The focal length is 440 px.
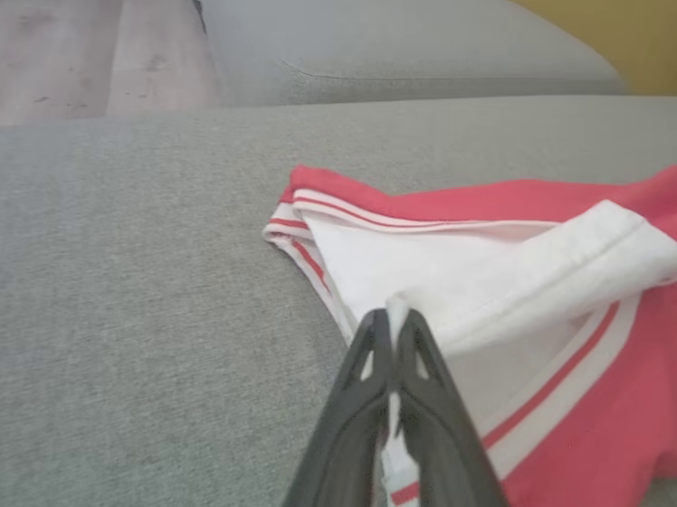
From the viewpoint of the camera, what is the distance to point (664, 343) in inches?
6.31

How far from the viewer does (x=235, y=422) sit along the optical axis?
0.478 ft

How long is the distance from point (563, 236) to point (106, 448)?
0.575ft

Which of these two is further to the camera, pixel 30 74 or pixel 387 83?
pixel 30 74

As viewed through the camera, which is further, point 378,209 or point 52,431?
point 378,209

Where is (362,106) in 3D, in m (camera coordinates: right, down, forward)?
(0.020, -0.115, 0.355)

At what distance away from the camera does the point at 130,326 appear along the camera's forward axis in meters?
0.173

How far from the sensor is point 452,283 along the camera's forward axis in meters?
0.149

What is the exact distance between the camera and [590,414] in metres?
0.138

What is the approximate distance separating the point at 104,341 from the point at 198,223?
73 mm

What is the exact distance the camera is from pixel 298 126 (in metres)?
0.314

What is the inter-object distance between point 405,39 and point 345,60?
0.099m

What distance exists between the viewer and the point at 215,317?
177 mm

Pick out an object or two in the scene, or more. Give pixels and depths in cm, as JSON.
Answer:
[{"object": "yellow cushion", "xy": [646, 5], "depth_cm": 64.7}]

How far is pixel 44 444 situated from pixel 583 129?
1.258ft

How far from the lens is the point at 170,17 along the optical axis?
1.716 m

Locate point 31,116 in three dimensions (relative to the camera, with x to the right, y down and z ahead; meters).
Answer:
(-0.688, -0.308, 1.082)
